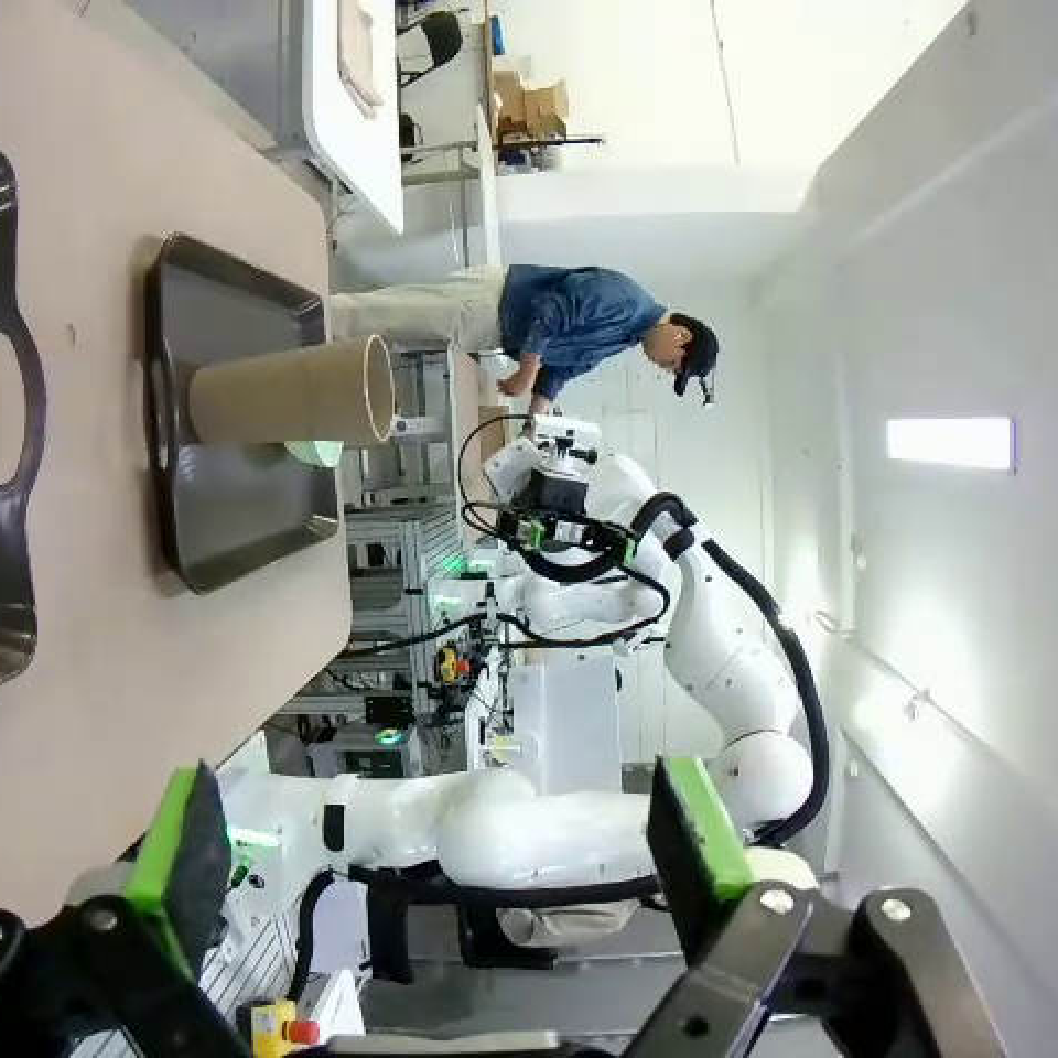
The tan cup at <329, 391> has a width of 70 millimeters.
